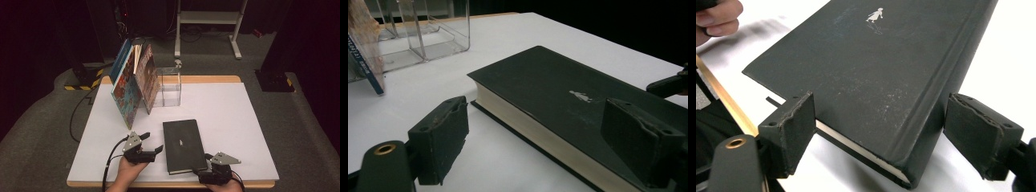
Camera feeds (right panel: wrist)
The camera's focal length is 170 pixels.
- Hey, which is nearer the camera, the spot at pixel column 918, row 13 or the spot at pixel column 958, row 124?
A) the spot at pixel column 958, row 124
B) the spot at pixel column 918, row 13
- A
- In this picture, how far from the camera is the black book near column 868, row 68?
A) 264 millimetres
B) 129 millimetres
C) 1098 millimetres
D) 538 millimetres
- B
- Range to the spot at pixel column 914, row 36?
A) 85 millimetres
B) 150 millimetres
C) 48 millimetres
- B
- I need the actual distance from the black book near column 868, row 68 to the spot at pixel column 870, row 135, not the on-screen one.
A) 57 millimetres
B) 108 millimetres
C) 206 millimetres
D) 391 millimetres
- A
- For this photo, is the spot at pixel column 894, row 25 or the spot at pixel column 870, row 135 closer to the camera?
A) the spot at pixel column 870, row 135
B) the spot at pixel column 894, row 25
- A
